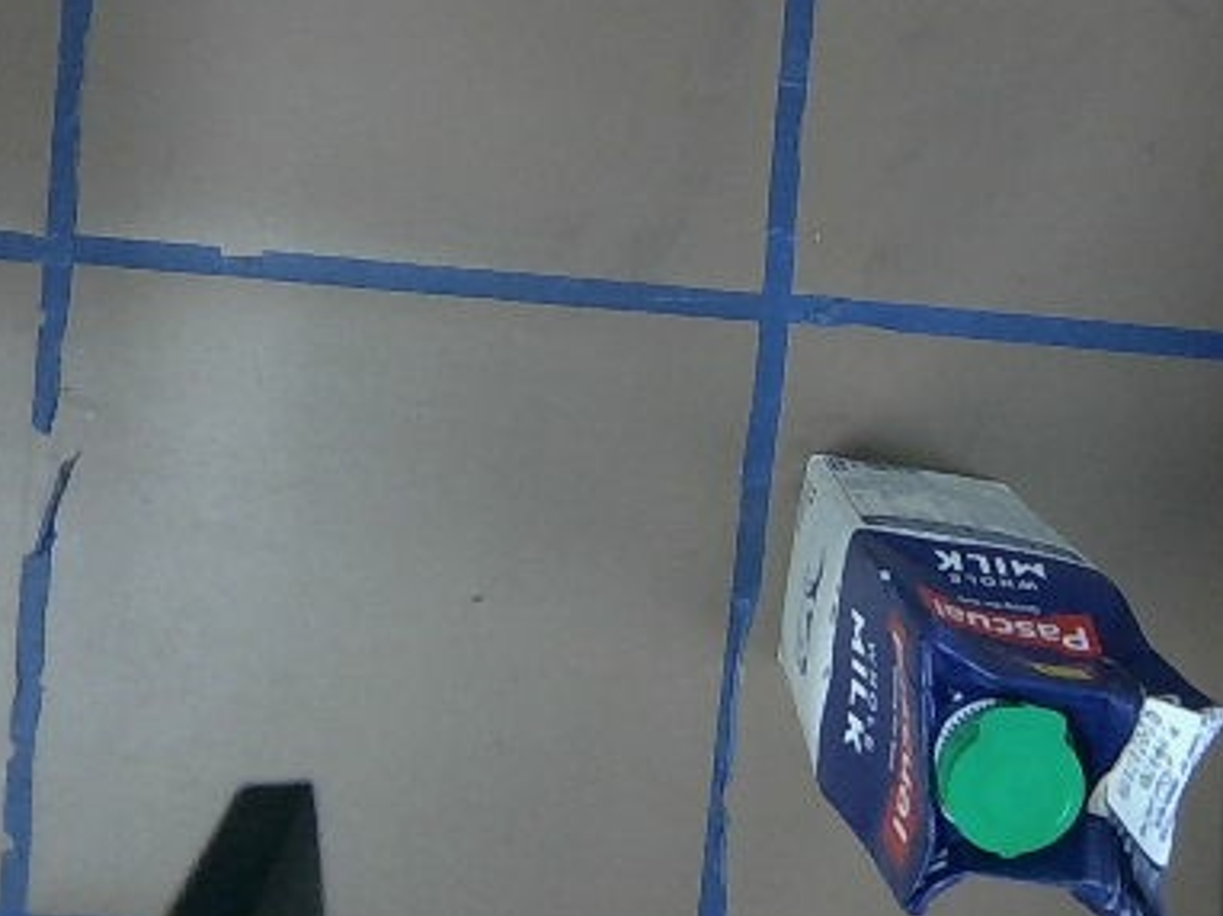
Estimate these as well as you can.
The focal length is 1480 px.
Q: Can you tell how far the green cap is from the camera? Reply in plain English.
A: Seen from the camera, the green cap lies at a depth of 32.5 cm.
Q: Do you know how wide the green cap is? Reply in plain English.
A: The span of the green cap from edge to edge is 3.1 cm.
